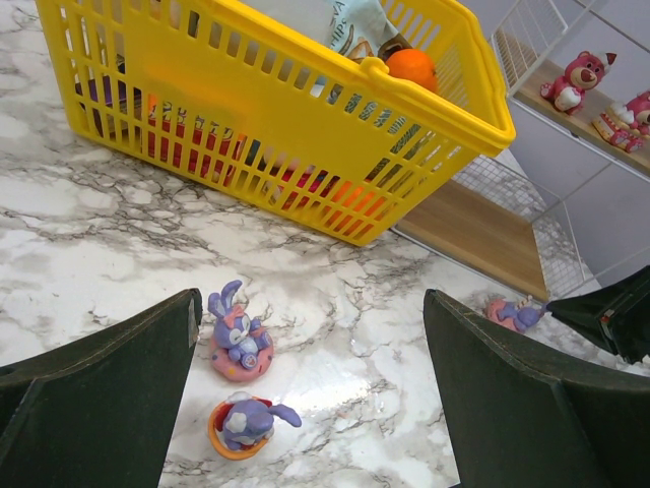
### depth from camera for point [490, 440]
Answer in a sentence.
Point [490, 440] has a depth from the camera of 91 mm.

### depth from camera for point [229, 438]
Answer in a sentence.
Point [229, 438] has a depth from the camera of 299 mm.

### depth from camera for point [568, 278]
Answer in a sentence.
Point [568, 278] has a depth from the camera of 737 mm.

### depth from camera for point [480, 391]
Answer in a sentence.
Point [480, 391] has a depth from the camera of 96 mm.

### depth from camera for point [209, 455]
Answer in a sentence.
Point [209, 455] has a depth from the camera of 332 mm.

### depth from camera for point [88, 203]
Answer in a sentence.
Point [88, 203] has a depth from the camera of 413 mm.

